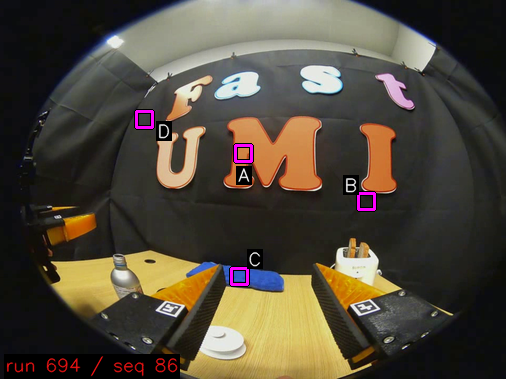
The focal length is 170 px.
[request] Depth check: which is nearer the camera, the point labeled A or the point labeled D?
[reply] The point labeled A
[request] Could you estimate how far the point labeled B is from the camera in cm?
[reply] About 51.5 centimeters
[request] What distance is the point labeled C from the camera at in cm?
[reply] About 58.1 centimeters
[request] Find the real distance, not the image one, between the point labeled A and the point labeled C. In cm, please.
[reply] About 56.7 centimeters
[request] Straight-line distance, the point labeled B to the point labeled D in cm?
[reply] About 148.3 centimeters
